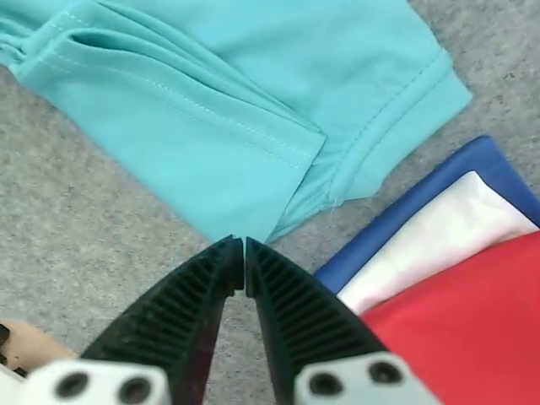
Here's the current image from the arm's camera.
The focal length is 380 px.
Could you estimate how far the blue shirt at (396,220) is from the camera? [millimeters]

185 mm.

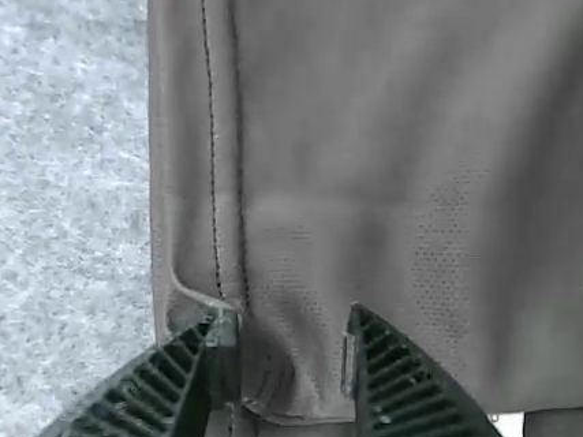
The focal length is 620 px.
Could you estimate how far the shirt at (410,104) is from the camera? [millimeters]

149 mm.

